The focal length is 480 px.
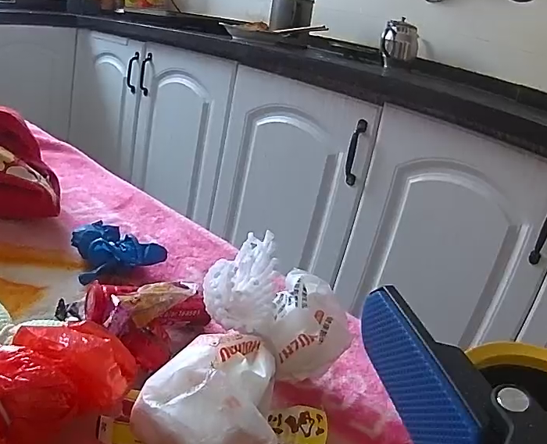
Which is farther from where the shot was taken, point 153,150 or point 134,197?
point 153,150

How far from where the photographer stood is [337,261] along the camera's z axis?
992 mm

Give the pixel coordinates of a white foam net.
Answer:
(251, 277)

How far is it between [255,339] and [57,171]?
1.472 feet

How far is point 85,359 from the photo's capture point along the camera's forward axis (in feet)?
0.716

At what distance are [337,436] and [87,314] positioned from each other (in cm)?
19.0

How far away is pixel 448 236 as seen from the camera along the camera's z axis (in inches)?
32.21

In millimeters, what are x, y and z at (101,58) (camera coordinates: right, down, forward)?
(-563, -548, 1469)

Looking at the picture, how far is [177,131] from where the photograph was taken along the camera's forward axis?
4.187ft

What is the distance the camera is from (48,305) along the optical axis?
0.342m

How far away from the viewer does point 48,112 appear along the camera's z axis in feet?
5.229

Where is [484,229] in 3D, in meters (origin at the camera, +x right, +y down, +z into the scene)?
(0.365, 0.020, 0.772)

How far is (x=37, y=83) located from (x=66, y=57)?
14.6 cm

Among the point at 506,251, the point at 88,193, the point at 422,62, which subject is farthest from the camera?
the point at 422,62

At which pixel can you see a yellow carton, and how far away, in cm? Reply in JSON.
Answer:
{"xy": [298, 441], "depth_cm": 25.5}

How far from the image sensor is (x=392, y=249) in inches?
35.42

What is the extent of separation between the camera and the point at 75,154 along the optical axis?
0.662 m

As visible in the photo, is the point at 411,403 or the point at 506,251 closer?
the point at 411,403

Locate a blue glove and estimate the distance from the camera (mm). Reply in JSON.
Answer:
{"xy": [118, 251], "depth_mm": 396}

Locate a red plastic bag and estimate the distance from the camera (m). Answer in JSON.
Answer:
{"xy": [20, 398], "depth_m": 0.190}

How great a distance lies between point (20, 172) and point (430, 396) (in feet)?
1.416
